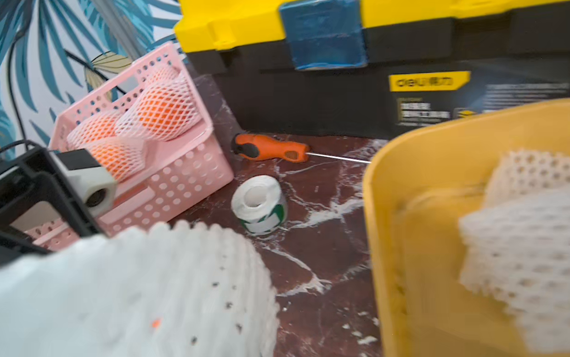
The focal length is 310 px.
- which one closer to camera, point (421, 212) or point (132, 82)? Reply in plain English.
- Of point (421, 212) and point (132, 82), nearest the camera position is point (421, 212).
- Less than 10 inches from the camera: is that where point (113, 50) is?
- no
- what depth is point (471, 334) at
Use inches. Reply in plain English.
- The camera sees point (471, 334) at a depth of 8.6 inches.
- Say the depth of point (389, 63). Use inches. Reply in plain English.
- The picture puts point (389, 63) at a depth of 10.7 inches.
